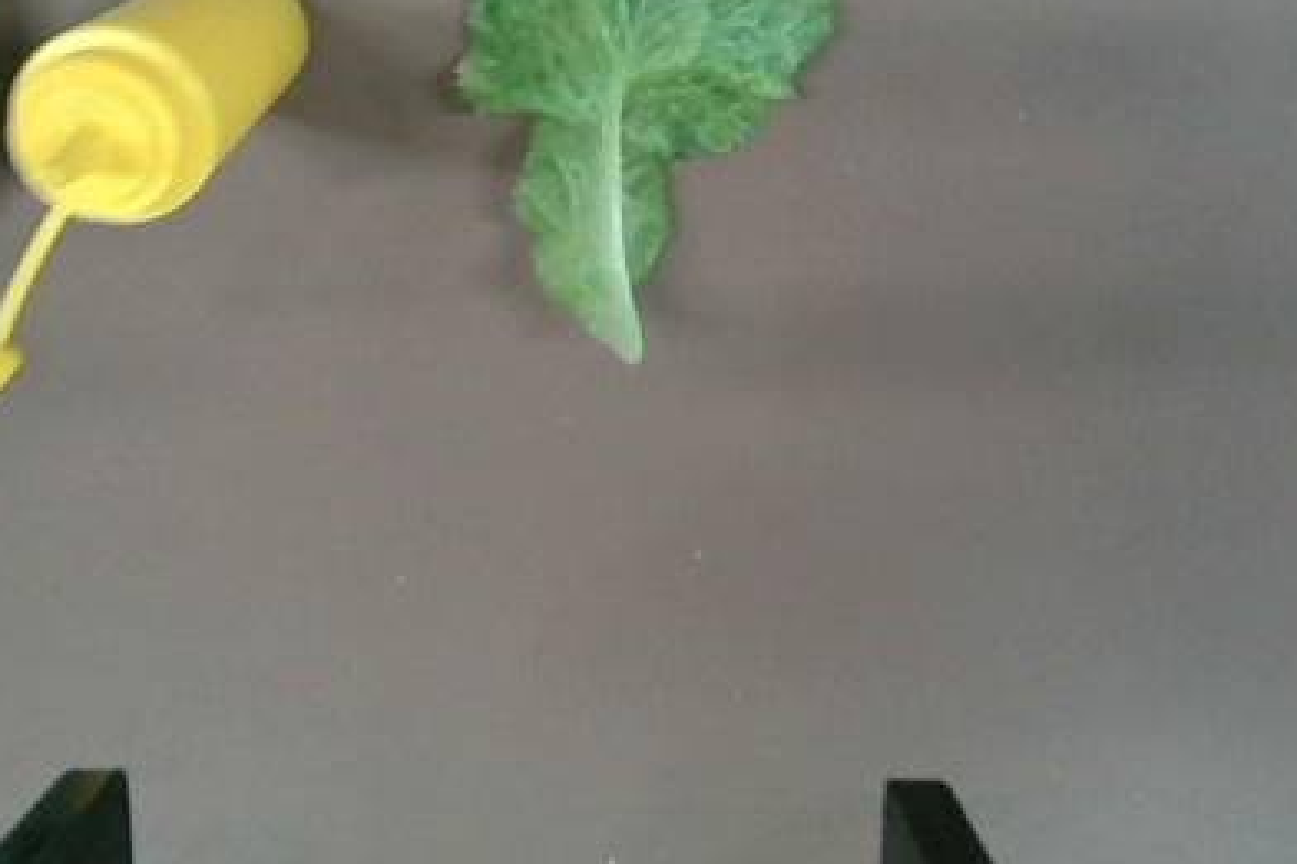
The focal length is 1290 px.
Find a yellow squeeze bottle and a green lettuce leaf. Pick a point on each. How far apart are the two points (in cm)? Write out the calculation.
Yellow squeeze bottle: pixel (137, 104), depth ~ 29.1 cm
Green lettuce leaf: pixel (650, 4), depth ~ 41.3 cm
Difference across the image ~ 13.3 cm
Depth difference = 41.3 - 29.1 = 12.2 cm
Distance = sqrt(difference across the image**2 + depth difference**2) = sqrt(13.3**2 + 12.2**2) = 18.0 cm
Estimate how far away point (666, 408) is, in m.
0.49
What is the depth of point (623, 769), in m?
0.57
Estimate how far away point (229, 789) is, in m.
0.56
